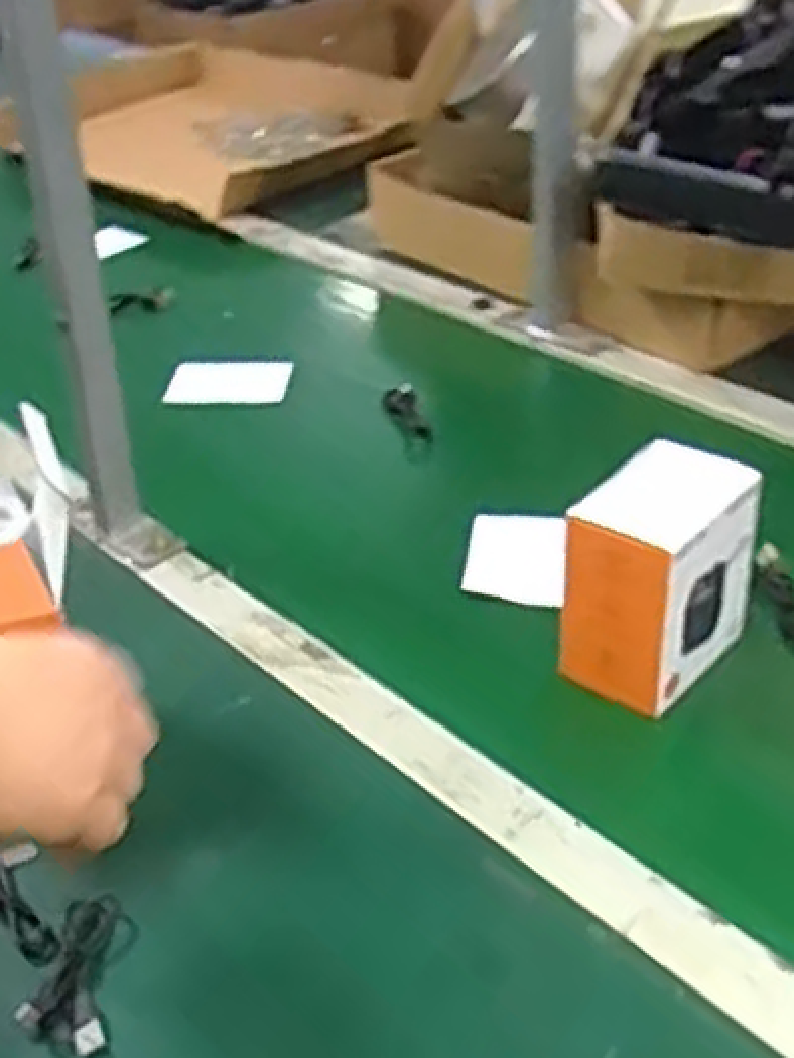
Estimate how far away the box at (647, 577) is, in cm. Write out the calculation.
Edge pixels: (659, 438), (659, 719)
True size: about 15.7 cm
Size in the image = 719 - 438 = 281 px
Focal length: about 1310 px
Depth = focal length * true size / size in the image = 1310 * 15.7 / 281 = 73.2 cm
